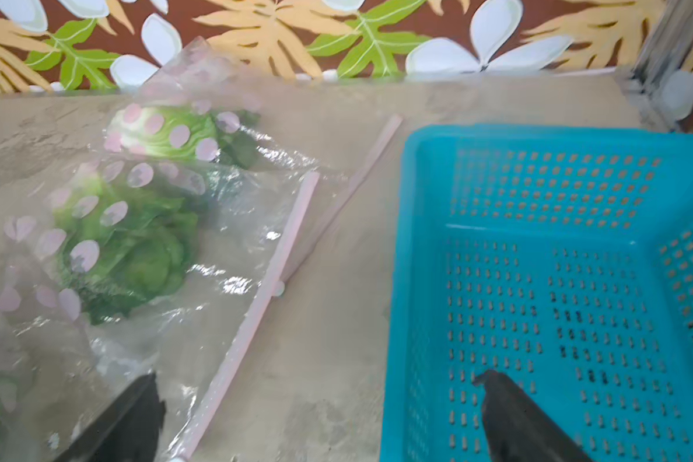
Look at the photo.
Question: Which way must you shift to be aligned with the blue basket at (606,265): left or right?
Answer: right

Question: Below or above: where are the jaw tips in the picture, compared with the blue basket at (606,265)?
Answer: below

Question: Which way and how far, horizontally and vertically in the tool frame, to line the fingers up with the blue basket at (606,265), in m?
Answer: right: 0.269; down: 0.149

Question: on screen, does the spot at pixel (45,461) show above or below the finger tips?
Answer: below

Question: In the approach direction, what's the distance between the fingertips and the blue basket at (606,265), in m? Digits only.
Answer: 0.234

